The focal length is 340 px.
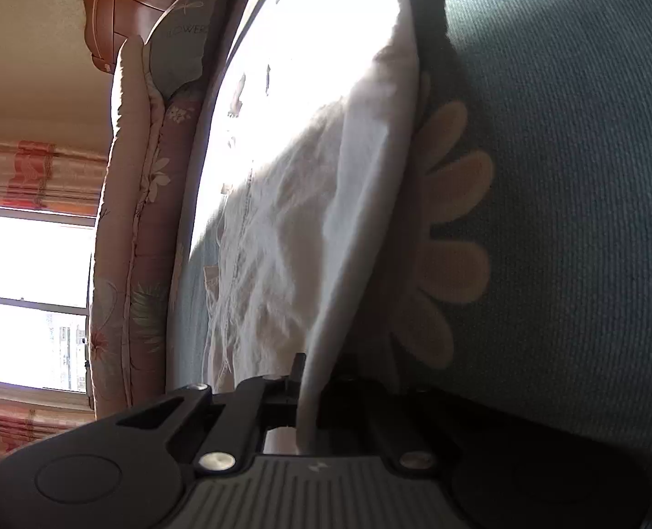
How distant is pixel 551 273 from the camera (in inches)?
2.42

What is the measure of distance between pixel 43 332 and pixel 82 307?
0.412 metres

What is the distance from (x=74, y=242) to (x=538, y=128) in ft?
9.485

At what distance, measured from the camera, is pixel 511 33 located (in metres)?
0.070

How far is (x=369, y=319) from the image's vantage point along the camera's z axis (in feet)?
0.380

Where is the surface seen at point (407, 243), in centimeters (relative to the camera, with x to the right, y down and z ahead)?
(2.6, -0.7, 10.4)

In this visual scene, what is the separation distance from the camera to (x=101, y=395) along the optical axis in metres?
0.671

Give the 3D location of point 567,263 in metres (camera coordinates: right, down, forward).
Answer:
(0.051, -0.001, 0.058)

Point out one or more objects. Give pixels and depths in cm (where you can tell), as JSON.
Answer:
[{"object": "white creased garment", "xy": [302, 228]}, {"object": "rolled floral quilt", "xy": [133, 228], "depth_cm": 73.5}, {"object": "teal bedspread", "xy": [572, 178], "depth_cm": 5.8}, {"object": "pillow", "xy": [183, 32], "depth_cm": 66.7}, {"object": "bright window", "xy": [23, 302]}, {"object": "wooden headboard", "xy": [115, 13]}]

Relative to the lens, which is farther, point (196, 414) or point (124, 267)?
point (124, 267)

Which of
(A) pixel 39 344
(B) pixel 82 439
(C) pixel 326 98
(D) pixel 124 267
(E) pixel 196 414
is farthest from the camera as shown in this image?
(A) pixel 39 344

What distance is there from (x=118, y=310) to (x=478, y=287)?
828 mm

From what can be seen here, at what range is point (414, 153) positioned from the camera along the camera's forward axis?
103mm

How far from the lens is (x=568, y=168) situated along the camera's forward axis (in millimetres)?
59

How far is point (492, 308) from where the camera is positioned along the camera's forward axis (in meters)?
0.076

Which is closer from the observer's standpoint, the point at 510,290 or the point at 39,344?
the point at 510,290

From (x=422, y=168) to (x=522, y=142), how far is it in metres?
0.035

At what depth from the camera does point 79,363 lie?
210.8cm
